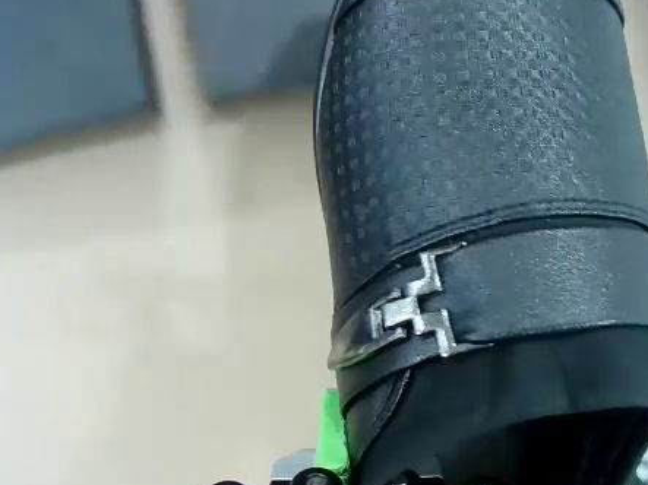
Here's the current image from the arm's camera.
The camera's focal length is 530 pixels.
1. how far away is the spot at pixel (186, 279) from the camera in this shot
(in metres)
0.376
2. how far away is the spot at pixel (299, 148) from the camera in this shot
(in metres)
0.389
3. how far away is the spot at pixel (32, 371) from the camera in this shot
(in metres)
0.359
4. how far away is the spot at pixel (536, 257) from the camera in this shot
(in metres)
0.090
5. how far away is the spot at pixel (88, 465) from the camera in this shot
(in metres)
0.359
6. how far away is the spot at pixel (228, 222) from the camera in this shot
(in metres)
0.381
